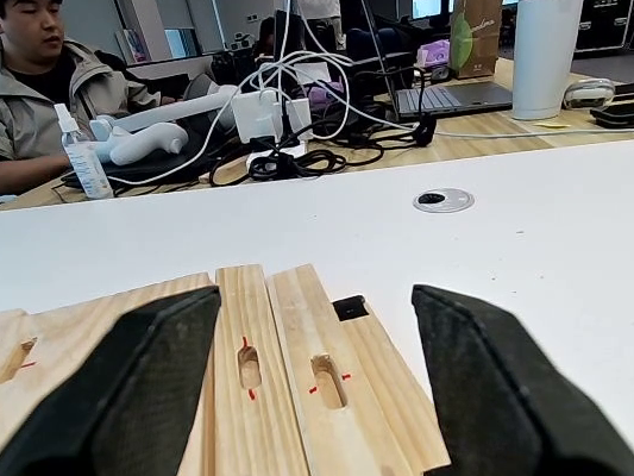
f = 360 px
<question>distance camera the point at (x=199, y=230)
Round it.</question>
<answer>approx. 0.40m</answer>
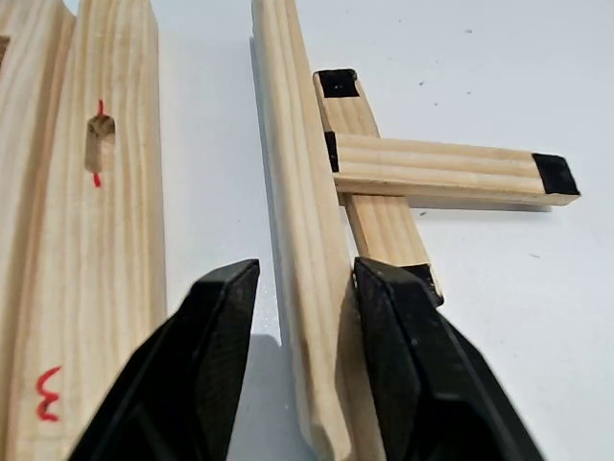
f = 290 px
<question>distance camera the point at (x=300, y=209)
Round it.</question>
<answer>approx. 0.11m</answer>
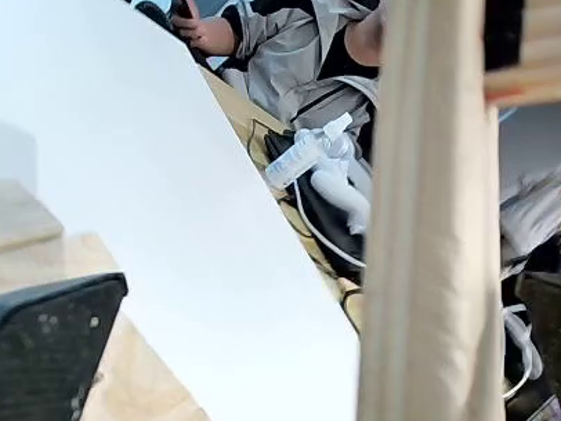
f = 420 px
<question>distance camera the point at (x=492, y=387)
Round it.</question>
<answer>approx. 0.08m</answer>
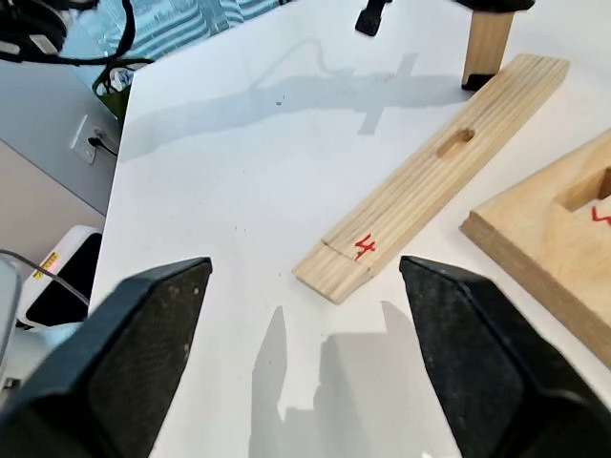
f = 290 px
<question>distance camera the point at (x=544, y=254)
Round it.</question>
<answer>approx. 0.13m</answer>
